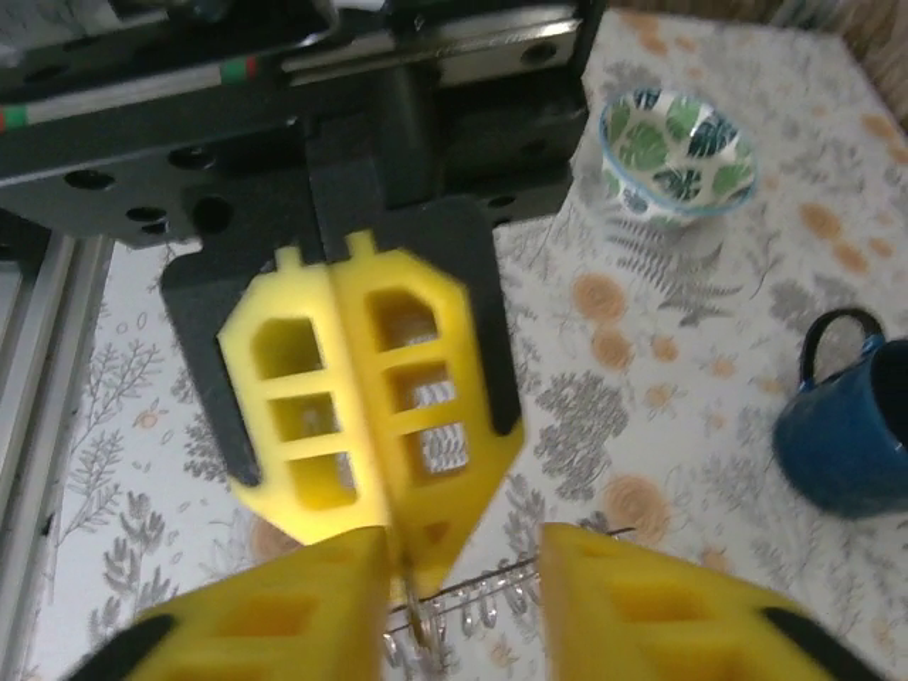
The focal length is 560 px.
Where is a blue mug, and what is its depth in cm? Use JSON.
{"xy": [851, 434], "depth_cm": 29.6}
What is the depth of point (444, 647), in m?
0.27
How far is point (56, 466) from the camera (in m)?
0.29
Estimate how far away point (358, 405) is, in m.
0.09
